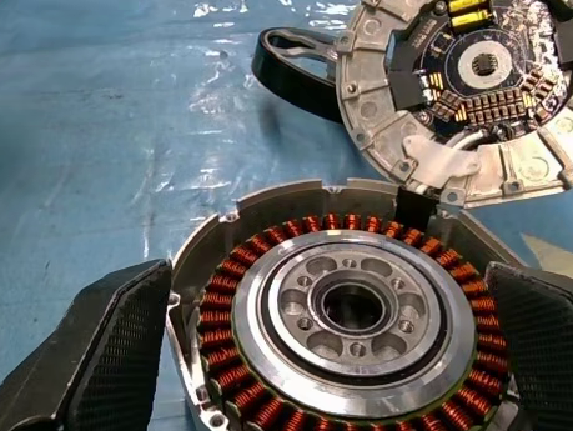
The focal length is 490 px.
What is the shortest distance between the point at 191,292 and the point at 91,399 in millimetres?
70

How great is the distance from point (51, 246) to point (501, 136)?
0.162 meters

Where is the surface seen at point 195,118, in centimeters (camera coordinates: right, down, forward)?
(-4.6, -4.9, 24.9)

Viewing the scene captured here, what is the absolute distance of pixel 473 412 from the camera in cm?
10.4

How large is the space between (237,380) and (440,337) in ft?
0.162

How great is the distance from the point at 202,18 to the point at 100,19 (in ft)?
0.237

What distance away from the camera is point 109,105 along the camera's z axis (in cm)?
25.7

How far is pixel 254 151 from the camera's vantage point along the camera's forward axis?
0.227 metres

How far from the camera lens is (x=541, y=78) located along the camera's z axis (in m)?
0.149

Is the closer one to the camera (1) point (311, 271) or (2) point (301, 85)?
(1) point (311, 271)

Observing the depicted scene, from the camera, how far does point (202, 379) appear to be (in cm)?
11.3

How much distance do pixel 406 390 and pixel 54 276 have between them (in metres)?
0.129

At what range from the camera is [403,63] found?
6.43 inches

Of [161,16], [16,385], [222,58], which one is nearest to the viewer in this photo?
[16,385]

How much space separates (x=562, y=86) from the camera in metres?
0.148

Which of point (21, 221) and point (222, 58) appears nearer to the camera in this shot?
point (21, 221)

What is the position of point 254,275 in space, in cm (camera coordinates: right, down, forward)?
(-0.9, 1.7, 13.3)

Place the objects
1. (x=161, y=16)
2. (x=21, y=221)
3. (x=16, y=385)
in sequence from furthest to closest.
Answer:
1. (x=161, y=16)
2. (x=21, y=221)
3. (x=16, y=385)

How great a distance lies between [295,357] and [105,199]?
4.97 inches

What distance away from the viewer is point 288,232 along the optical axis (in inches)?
5.86

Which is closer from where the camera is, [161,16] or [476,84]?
[476,84]

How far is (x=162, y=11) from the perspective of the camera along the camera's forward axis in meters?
0.352

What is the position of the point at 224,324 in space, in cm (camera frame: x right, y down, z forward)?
(-1.6, 2.8, 12.2)
